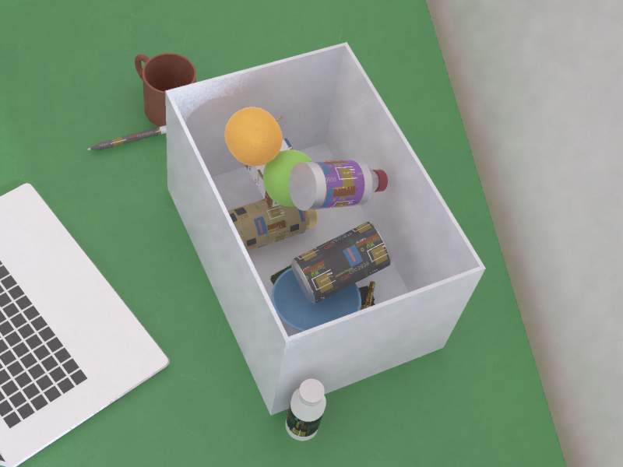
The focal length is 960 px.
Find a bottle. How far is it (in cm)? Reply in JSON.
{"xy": [334, 184], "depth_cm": 119.7}
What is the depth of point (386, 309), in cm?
110.4
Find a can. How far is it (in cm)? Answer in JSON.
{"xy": [342, 261], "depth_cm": 124.5}
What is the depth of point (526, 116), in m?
1.371
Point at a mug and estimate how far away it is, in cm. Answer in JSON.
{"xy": [162, 79], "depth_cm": 147.8}
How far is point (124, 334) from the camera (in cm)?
126.3
